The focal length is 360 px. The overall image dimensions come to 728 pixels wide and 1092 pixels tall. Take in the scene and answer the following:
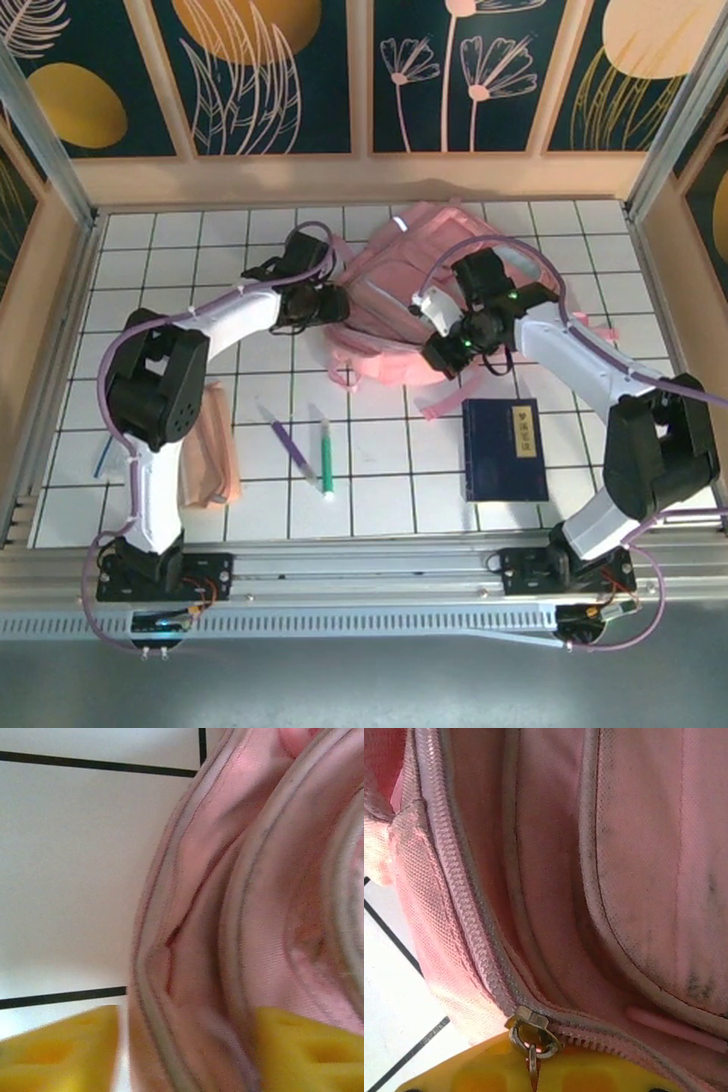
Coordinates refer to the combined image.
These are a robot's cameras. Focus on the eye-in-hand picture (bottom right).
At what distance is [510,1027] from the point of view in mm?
84

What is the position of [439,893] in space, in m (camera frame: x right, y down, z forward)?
(-0.028, -0.004, 0.092)

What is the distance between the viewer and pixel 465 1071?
0.07 meters

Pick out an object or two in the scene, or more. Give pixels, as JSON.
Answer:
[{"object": "student bag", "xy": [643, 834]}]

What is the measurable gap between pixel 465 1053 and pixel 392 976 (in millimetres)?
157

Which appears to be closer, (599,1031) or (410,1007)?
(599,1031)

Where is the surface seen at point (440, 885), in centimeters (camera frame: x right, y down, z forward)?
(-2.8, -0.6, 9.2)

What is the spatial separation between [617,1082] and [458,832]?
0.229 ft

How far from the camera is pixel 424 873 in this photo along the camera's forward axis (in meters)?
0.09

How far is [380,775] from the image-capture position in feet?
0.37

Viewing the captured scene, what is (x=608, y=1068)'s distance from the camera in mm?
70

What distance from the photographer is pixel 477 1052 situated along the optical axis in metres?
0.08

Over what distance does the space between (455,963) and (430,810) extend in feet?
0.14

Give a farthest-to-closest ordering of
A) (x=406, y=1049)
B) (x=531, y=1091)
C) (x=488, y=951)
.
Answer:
(x=406, y=1049) → (x=488, y=951) → (x=531, y=1091)

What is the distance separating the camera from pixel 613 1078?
6.8 cm

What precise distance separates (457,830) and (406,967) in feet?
0.47

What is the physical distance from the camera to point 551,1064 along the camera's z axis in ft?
0.23

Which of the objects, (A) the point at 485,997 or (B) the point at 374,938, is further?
(B) the point at 374,938
